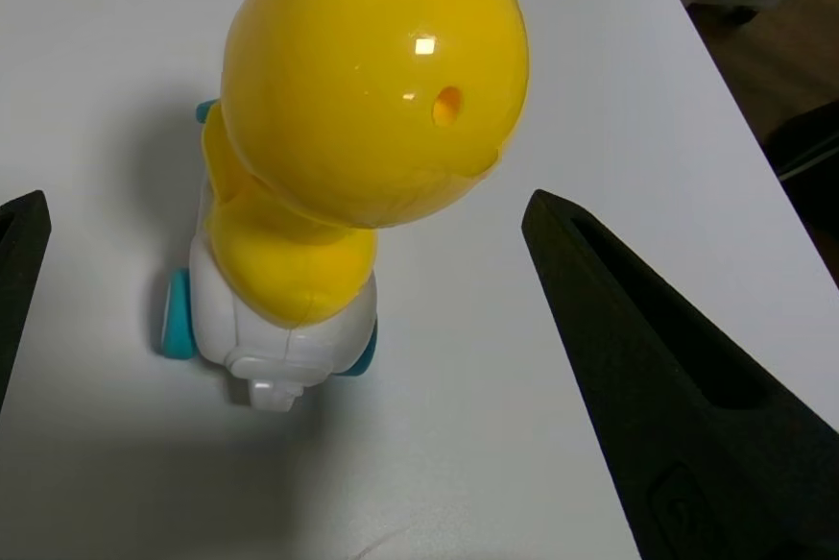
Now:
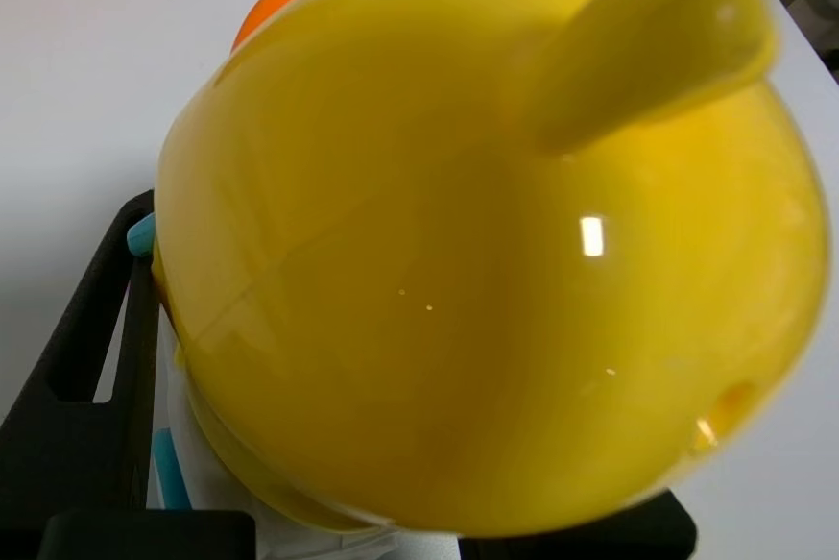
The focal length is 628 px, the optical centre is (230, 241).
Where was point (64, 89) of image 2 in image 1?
out of view
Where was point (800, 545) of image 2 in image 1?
hidden
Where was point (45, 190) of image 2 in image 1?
out of view
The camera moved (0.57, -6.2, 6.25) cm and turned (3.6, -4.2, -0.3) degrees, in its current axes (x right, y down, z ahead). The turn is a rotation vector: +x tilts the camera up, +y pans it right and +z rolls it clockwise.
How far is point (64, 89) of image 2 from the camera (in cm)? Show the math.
Match in image 1: out of view, so can't triangulate
Depth by eye ≈ 20.0 cm
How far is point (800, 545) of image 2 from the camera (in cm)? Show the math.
Match in image 1: hidden, so can't triangulate
Depth by eye ≈ 15.1 cm
